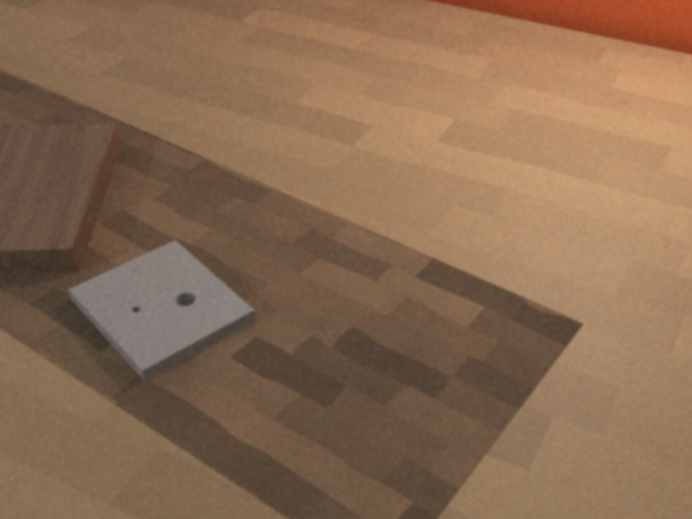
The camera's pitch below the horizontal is 39°.
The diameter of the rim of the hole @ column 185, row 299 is 13 mm.
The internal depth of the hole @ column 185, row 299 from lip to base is 9 mm.
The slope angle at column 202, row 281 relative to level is 0°.
